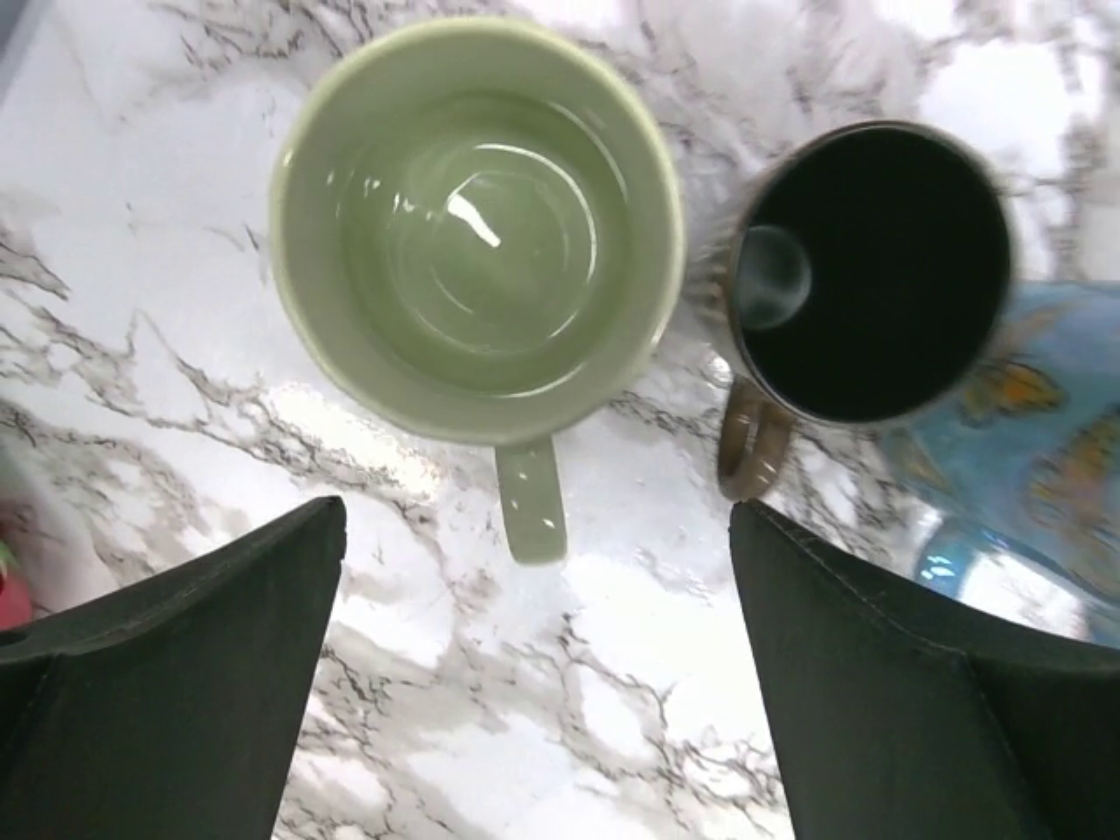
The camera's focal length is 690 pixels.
<question>Identify the pale green ceramic mug and give its position relative to the camera as x, y, z in centimetres, using the axes x right, y down, z forward.</question>
<answer>[-2.7, -6.5, 22.0]</answer>
<question>Express the location of the handle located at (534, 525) relative to the camera as a 3D vector in centimetres, with the axes being x right, y down, z forward.</question>
<answer>[-1.1, 3.5, 25.0]</answer>
